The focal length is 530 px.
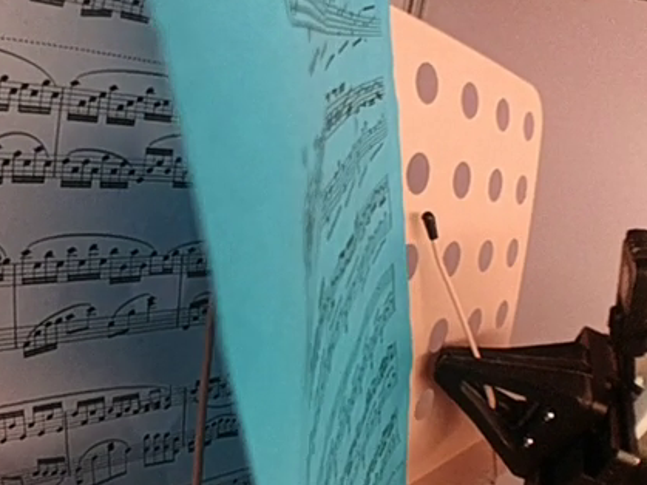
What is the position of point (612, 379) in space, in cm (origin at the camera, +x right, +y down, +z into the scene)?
(14.9, 6.9, 23.7)

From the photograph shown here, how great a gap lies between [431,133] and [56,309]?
0.18m

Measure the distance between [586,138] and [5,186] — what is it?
0.78 meters

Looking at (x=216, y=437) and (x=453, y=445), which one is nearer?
(x=216, y=437)

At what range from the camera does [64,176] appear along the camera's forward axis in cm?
12.4

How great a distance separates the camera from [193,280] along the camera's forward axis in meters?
0.16

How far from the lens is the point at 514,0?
2.545 ft

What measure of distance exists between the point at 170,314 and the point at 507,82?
0.24 metres

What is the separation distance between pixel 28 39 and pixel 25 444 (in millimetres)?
111

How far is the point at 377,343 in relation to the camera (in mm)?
175

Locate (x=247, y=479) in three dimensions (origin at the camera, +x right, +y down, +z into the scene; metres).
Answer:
(-0.030, 0.095, 0.195)

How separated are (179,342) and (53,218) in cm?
5.9

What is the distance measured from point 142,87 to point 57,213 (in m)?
0.04

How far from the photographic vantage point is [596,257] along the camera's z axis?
71.0 cm

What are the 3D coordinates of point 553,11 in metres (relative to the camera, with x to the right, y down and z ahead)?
(0.369, -0.368, 0.734)

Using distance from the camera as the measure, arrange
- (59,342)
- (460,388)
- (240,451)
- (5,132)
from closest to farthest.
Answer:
(5,132), (59,342), (240,451), (460,388)

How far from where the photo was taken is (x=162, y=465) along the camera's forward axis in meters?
0.17

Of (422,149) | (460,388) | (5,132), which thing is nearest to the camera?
(5,132)

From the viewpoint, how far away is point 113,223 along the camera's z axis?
5.44 inches

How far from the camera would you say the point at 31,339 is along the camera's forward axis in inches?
4.93

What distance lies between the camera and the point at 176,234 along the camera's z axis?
15.4 cm

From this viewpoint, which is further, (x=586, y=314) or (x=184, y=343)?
(x=586, y=314)

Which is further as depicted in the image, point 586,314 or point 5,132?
point 586,314
